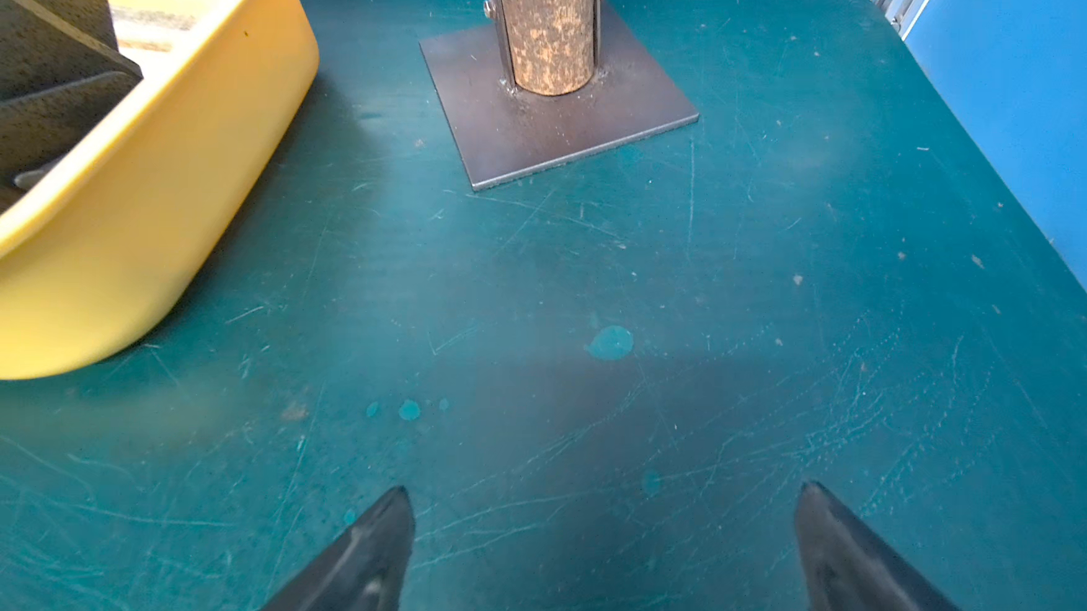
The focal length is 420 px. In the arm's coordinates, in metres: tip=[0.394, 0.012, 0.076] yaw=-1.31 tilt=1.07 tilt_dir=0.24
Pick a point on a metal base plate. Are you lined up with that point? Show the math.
Metal base plate: at (559, 129)
Spot straight below the gripper: (600, 555)
Offset right in the image ≈ -0.026 m
Offset up in the image ≈ 0.210 m
Image right, in the arm's axes = (cos(yaw), sin(yaw)) = (cos(-1.31), sin(-1.31)) = (0.258, -0.966)
Image up, in the arm's axes = (-sin(yaw), cos(yaw)) = (0.966, 0.258)
Move = offset right × image right + offset up × image up = -0.026 × (0.258, -0.966) + 0.210 × (0.966, 0.258) = (0.196, 0.079) m
Goal = tip + move = (0.394, 0.012) + (0.196, 0.079) = (0.590, 0.091) m
Length of the move = √(0.196² + 0.079²) = 0.211 m
Lined up (within 0.02 m)? 0.211 ≥ 0.02, so no
